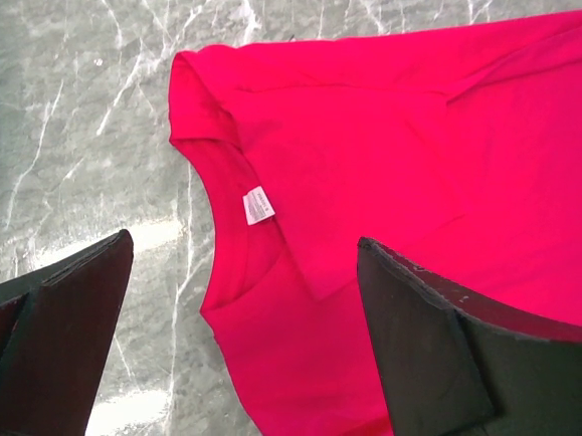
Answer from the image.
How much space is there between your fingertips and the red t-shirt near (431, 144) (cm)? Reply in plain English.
Approximately 28.1 centimeters.
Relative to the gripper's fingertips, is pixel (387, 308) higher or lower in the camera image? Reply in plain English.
Pixel (387, 308) is lower in the camera image.
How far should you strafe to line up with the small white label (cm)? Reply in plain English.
Around 0.4 centimeters to the right.
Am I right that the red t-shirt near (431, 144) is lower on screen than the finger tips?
No.
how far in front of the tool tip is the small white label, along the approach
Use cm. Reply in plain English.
Something like 11.0 centimeters.
